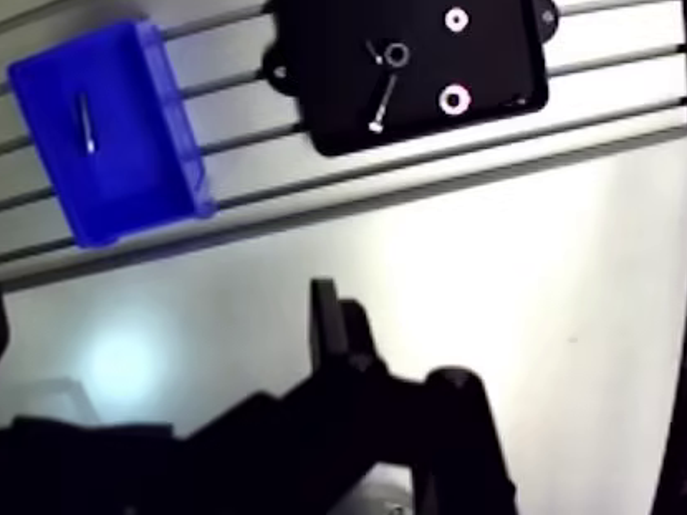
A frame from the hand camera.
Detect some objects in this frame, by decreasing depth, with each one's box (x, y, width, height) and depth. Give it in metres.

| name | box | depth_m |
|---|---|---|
| blue plastic bin | [8, 22, 207, 225] | 0.506 |
| metal washer | [439, 83, 33, 33] | 0.492 |

